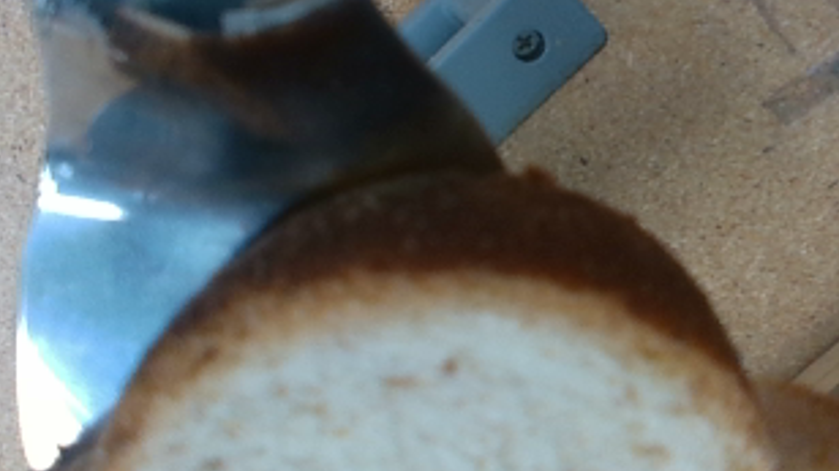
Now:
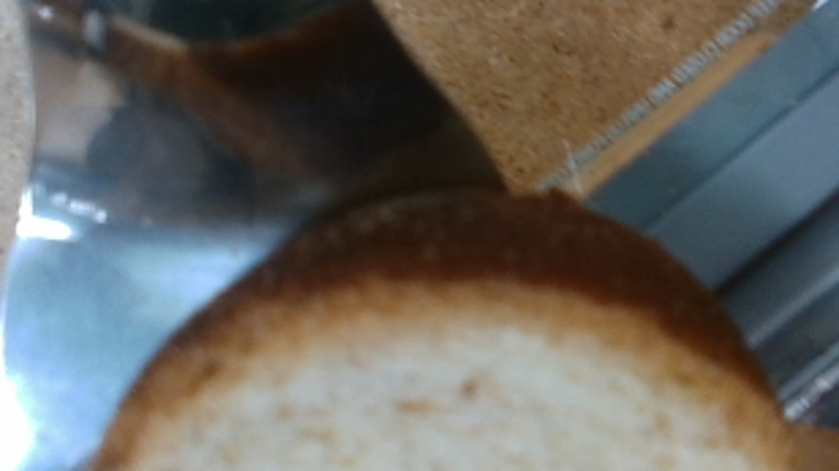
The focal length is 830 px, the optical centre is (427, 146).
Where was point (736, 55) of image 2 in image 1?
out of view
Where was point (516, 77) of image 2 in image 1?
[818, 262]
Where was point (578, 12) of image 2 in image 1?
out of view
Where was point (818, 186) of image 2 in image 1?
out of view
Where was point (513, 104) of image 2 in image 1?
[815, 281]
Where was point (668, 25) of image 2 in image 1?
out of view
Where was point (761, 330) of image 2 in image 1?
out of view
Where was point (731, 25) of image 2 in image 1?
out of view
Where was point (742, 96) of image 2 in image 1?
out of view
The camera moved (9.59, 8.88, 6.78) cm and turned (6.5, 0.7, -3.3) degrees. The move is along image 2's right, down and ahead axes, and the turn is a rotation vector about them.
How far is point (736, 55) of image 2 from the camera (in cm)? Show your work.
Match in image 1: out of view, so can't triangulate
Depth by eye ≈ 12.8 cm
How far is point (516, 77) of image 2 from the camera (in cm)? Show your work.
Match in image 1: (818, 262)
Lens distortion: small
Corrected for the turn = (818, 262) rotated by (-6.5, -0.7, 3.3) degrees = (805, 382)
Parallax in y = 382 - 77 = 305 px
Pixels from centre = 382 - 146 = 236 px
Depth = (focal length · move down - pixels from centre · move ahead) / parallax = (830 · 8.88 - 236 · 6.78) / 305 = (7370.4 - 1600.08) / 305 = 5770.32 / 305 = 18.9 cm
